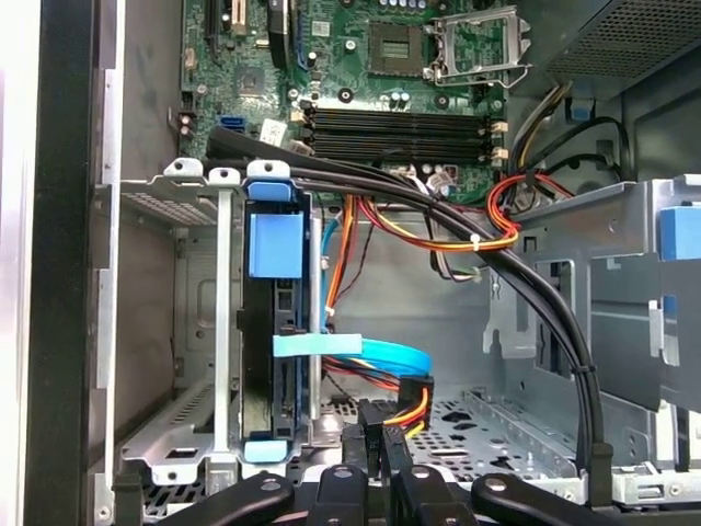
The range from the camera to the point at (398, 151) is 32 centimeters.
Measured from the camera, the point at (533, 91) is 34 centimeters away.
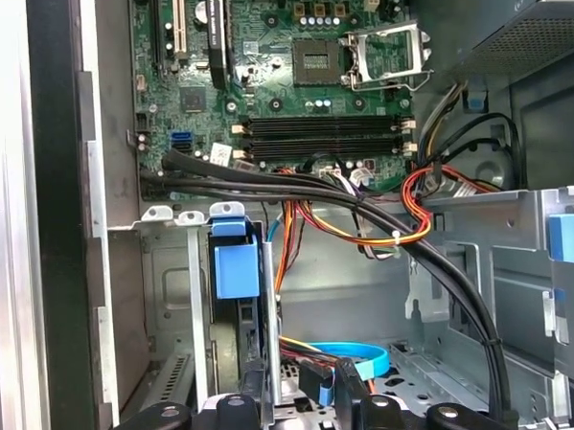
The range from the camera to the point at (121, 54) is 30 centimeters.
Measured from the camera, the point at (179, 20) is 32 centimeters away.
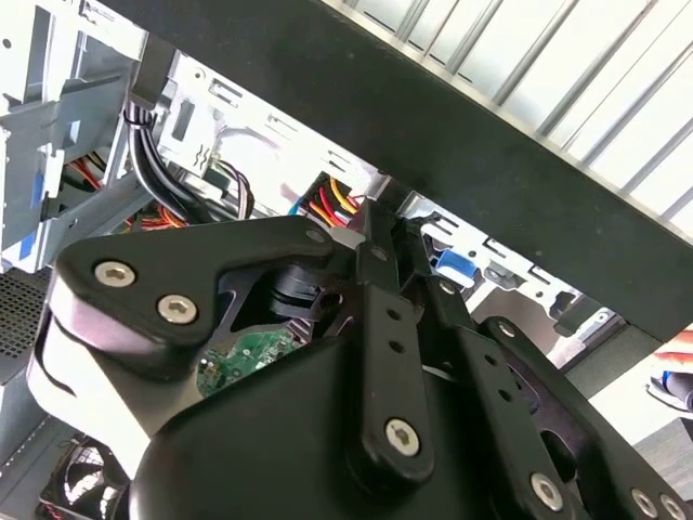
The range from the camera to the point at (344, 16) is 13 centimeters.
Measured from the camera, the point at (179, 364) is 7 centimeters away.
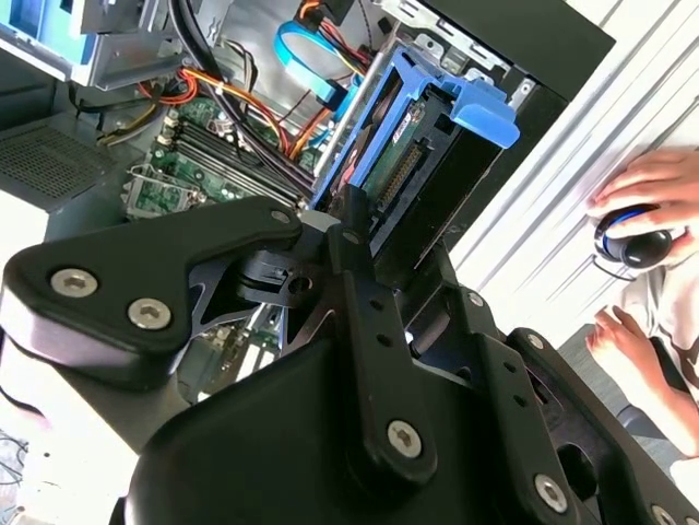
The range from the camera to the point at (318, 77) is 23 centimeters.
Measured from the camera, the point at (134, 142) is 44 centimeters away.
